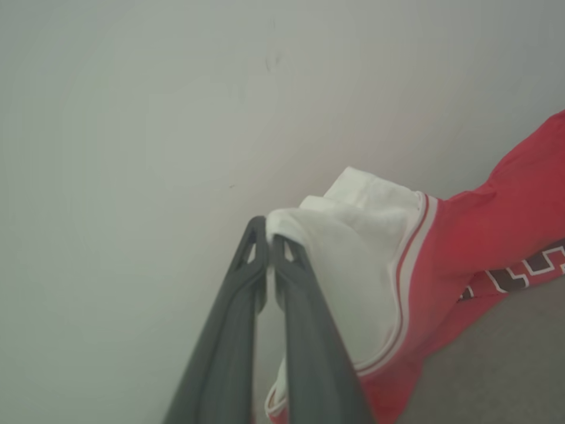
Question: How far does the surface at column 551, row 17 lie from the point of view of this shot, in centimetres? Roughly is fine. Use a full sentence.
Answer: From where the picture was taken, the surface at column 551, row 17 is about 35 centimetres away.

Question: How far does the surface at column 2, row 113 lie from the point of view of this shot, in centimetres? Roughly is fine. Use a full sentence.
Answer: From where the picture was taken, the surface at column 2, row 113 is about 26 centimetres away.

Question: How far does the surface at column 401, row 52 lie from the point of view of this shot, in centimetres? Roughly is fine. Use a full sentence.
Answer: From where the picture was taken, the surface at column 401, row 52 is about 32 centimetres away.

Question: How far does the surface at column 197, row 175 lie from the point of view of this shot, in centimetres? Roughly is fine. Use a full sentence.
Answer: From where the picture was taken, the surface at column 197, row 175 is about 33 centimetres away.

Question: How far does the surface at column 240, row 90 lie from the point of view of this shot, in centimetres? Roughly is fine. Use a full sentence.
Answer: From where the picture was taken, the surface at column 240, row 90 is about 30 centimetres away.

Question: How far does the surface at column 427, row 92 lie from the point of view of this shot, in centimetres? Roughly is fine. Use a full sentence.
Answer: From where the picture was taken, the surface at column 427, row 92 is about 35 centimetres away.

